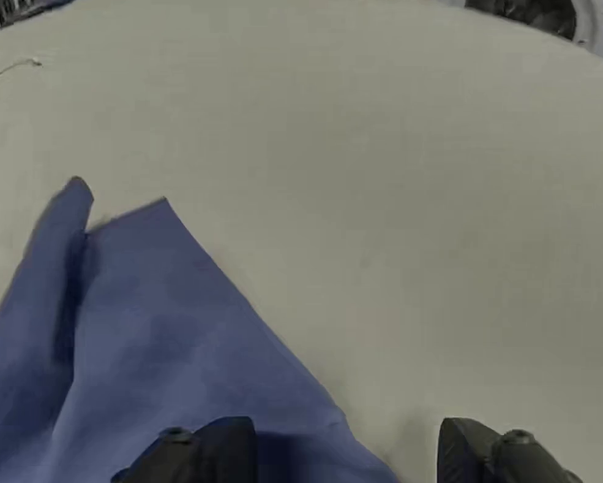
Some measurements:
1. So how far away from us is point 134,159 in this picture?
22.1 cm.
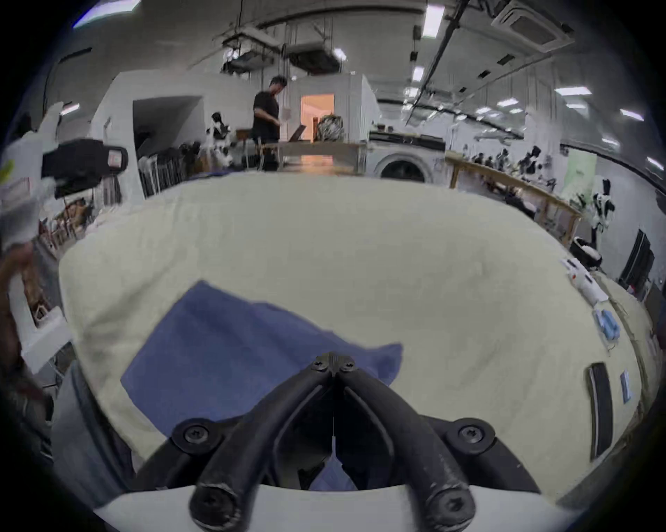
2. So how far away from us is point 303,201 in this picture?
55.5 cm.
